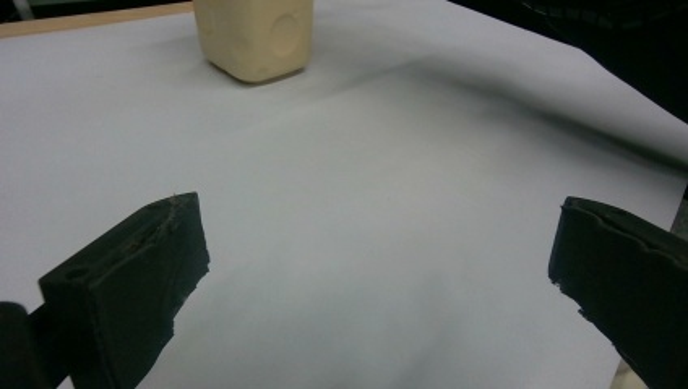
| the point at x=112, y=371 depth | 5.7 cm. |
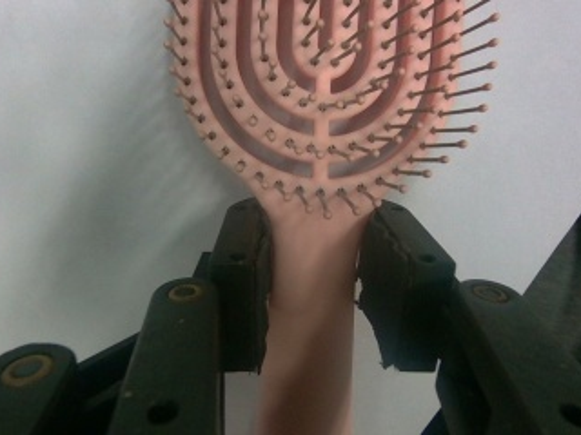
| the pink handle at pixel x=311, y=307 depth | 8.9 cm. |
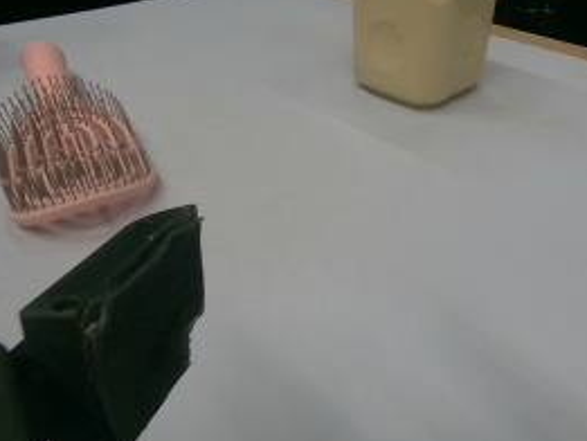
| the point at x=349, y=52 depth | 43.7 cm. |
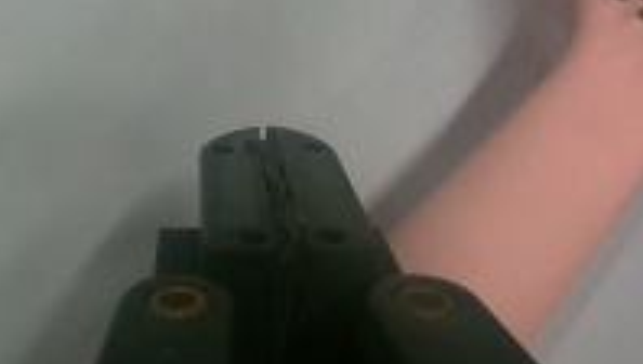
| the point at x=339, y=362 depth | 8.3 cm. |
